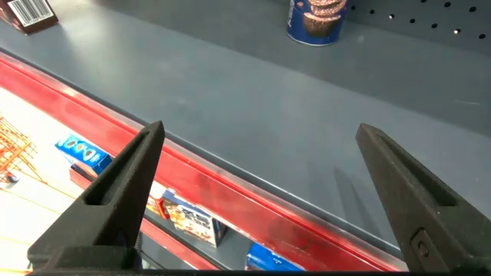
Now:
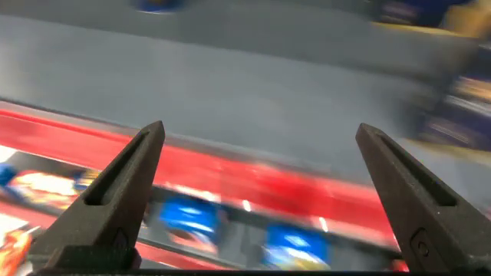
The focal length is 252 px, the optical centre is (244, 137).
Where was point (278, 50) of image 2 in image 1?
out of view
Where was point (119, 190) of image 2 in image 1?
on the gripper
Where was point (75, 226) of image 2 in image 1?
on the gripper
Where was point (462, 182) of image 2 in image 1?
out of view
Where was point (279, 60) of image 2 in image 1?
out of view
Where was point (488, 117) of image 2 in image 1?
out of view
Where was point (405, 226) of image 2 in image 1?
on the gripper
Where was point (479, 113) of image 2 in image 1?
out of view
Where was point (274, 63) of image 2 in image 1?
out of view
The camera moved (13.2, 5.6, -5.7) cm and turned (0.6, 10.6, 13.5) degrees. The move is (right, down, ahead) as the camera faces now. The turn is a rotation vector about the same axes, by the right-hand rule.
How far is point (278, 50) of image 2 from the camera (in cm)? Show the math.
In image 1: out of view, so can't triangulate
Depth by eye ≈ 24.5 cm
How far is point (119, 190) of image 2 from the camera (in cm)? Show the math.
In image 1: it moves with the camera, so can't triangulate
Depth by eye ≈ 8.0 cm
